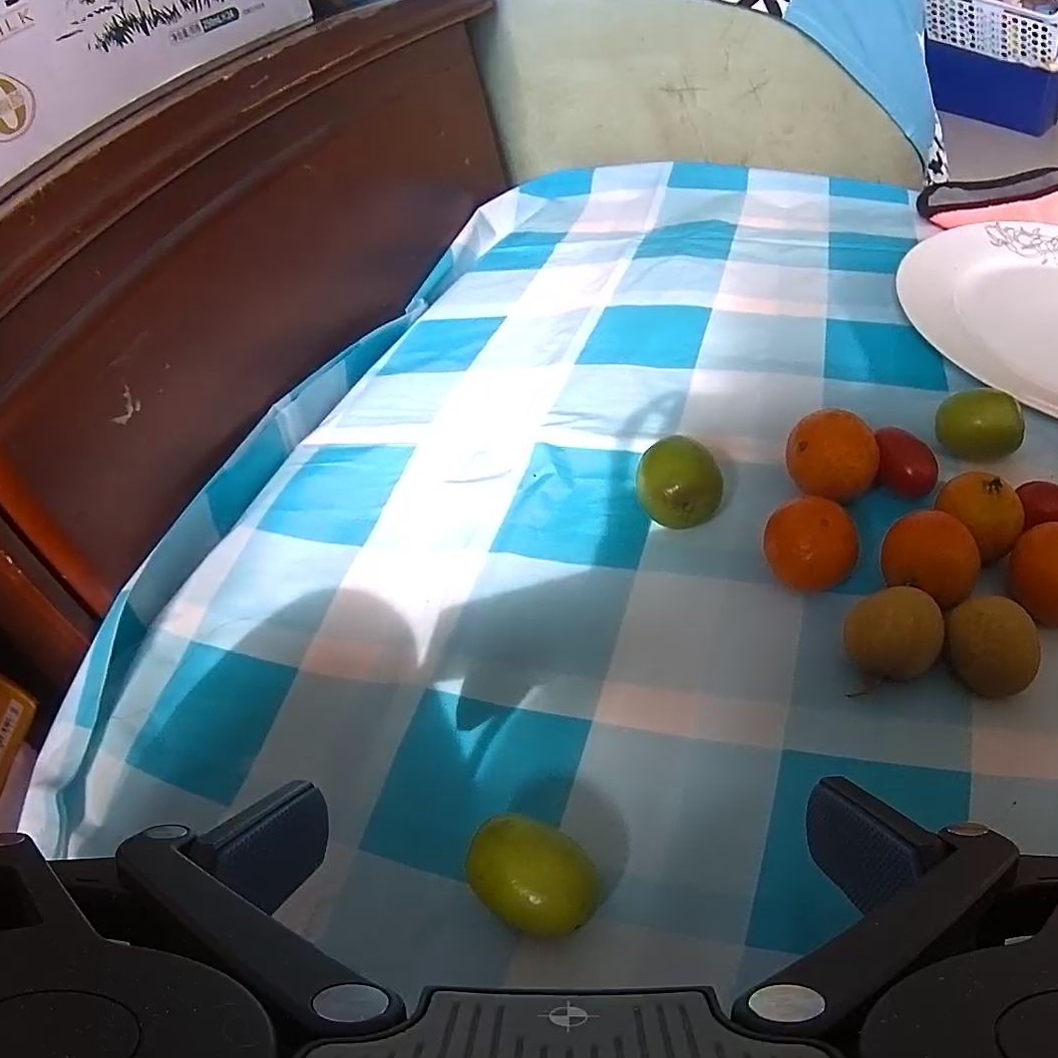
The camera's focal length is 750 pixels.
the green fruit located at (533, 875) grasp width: 4 cm
